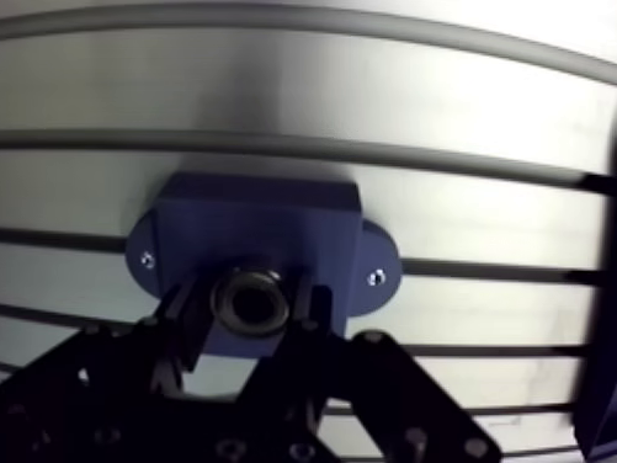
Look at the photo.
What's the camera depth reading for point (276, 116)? 6.8 inches
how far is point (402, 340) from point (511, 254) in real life 2.7 inches
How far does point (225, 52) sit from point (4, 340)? 8.5 inches
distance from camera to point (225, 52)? 6.4 inches
